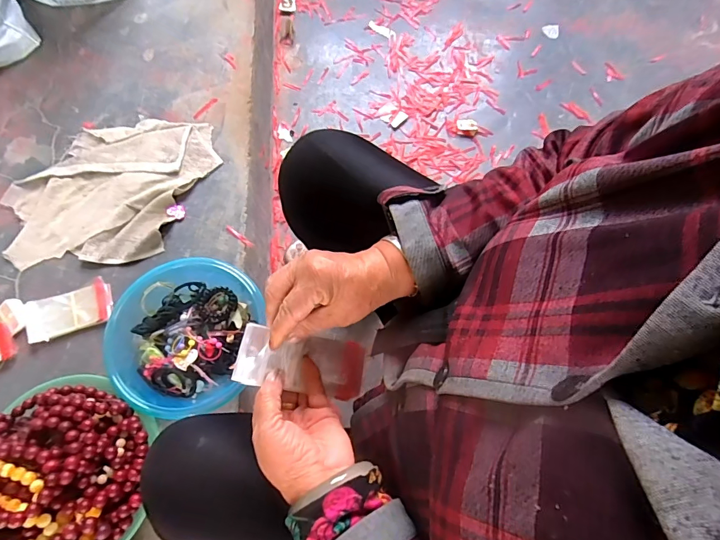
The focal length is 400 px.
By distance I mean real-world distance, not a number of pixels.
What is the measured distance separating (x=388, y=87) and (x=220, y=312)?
0.744m

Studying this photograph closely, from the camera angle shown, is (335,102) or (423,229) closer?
(423,229)

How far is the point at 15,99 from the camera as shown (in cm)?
81.0

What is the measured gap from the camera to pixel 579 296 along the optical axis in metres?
0.209

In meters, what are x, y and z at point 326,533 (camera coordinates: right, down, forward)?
(-0.023, 0.186, 0.284)

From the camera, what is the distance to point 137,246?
0.692m

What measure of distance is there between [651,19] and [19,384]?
1684 mm

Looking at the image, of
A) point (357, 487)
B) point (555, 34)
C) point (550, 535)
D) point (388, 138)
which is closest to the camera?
point (550, 535)

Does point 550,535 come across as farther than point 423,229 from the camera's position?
No

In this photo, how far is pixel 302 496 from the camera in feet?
0.997

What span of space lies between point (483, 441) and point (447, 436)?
2.6 cm

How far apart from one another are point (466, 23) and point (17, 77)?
109.3cm

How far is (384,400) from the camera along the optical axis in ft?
1.220

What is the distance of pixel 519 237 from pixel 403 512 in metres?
0.229

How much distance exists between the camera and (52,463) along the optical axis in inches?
17.92

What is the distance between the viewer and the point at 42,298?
2.152 feet

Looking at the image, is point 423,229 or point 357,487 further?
point 423,229

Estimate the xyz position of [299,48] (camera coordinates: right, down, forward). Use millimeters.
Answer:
(-168, -613, 1117)

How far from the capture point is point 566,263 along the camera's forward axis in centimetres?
22.9

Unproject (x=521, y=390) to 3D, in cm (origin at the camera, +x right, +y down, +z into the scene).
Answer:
(8.3, 6.2, 20.7)

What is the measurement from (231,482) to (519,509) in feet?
1.036

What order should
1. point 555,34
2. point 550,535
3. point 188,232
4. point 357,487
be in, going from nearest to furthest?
point 550,535 < point 357,487 < point 188,232 < point 555,34

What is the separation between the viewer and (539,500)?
0.591 ft
